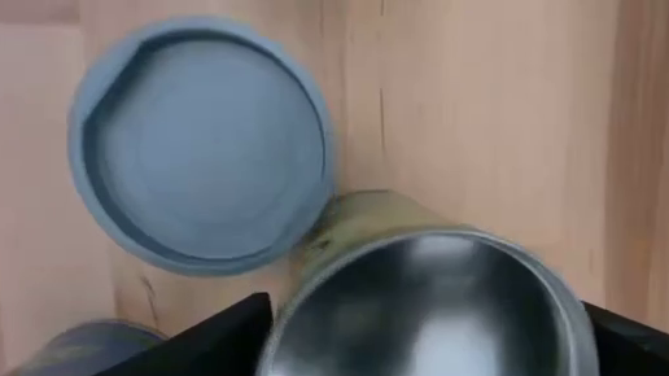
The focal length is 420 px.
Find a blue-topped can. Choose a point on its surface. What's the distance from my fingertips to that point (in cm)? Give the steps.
Where the fingertips would meet: pixel (415, 308), depth ≈ 10.9 cm
Blue-topped can: pixel (202, 164), depth ≈ 10.5 cm
Ahead = object depth − fingertip depth = 10.5 − 10.9 = -0.4 cm
Right of the fingertips ≈ -5.3 cm
Down from the fingertips ≈ -3.7 cm
Distance = √(ahead² + right² + down²) = √((-0.4)² + (-5.3)² + (-3.7)²) = 6.5 cm
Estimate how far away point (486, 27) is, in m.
0.16
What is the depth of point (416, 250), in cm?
8.9
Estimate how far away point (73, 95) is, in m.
0.15
